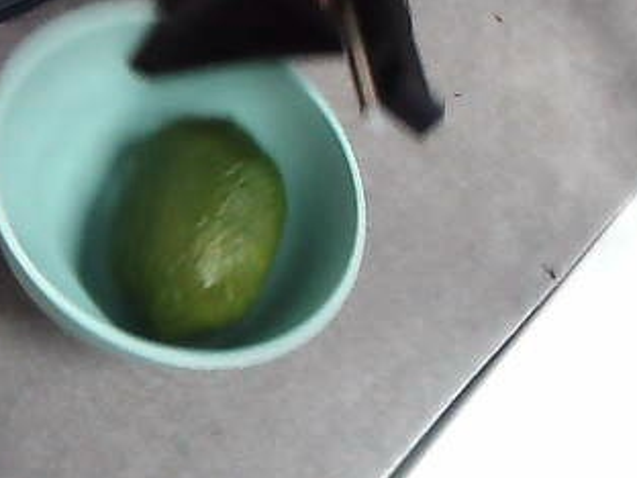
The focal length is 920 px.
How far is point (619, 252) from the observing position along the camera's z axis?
0.506 metres

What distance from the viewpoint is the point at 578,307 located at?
0.472 metres

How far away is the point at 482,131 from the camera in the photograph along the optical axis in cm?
50.0

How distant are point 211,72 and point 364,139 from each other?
133 mm

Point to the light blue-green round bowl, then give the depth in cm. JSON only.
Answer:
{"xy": [58, 92], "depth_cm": 32.0}

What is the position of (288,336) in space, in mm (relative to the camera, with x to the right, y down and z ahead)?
(-10, 33, 310)

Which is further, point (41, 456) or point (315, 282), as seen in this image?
point (315, 282)

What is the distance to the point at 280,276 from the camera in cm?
35.5

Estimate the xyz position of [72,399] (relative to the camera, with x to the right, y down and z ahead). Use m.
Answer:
(-0.087, 0.057, 0.330)

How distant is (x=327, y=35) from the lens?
293 mm

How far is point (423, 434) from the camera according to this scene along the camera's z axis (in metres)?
0.394

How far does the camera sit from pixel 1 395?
1.047 feet

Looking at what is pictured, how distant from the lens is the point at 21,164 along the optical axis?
312 millimetres

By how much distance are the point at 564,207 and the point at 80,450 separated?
296 millimetres

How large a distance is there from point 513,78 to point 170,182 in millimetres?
268

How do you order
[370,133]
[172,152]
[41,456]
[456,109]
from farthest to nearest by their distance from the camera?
[456,109] > [370,133] > [172,152] > [41,456]

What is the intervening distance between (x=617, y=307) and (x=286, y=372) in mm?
205

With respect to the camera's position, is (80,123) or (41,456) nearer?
(41,456)
